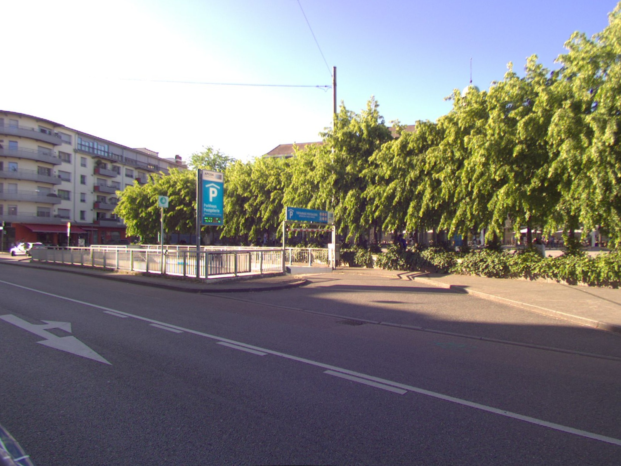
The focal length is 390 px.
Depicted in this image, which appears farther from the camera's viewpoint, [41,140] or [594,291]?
[41,140]

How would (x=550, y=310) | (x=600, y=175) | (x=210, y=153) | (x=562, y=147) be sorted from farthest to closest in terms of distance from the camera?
(x=210, y=153) > (x=562, y=147) > (x=600, y=175) > (x=550, y=310)

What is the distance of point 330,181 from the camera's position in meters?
19.5

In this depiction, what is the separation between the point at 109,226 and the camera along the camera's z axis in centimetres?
6469

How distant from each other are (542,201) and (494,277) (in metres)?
3.29

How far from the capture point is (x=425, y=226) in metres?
16.6

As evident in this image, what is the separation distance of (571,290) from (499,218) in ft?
11.8

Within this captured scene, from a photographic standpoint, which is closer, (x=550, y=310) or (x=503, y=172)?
(x=550, y=310)

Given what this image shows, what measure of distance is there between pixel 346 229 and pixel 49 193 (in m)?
53.2

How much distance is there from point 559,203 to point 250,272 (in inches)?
420

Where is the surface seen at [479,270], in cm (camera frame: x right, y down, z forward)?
(642, 137, 1496)

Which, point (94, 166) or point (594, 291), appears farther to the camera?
point (94, 166)

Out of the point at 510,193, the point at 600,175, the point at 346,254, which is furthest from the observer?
the point at 346,254

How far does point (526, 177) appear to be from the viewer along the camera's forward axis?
13087 mm

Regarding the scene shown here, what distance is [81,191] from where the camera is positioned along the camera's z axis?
60.7 meters

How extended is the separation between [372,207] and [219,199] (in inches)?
278

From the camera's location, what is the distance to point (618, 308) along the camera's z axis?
341 inches

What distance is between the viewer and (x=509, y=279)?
46.3 feet

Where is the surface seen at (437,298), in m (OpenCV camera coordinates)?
(3.45, 1.73, 10.67)

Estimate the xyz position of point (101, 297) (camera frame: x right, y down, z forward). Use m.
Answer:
(-5.75, 1.73, 10.45)

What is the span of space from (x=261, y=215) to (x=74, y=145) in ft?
157

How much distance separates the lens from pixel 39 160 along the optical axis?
2054 inches

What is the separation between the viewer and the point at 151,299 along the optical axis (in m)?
10.3
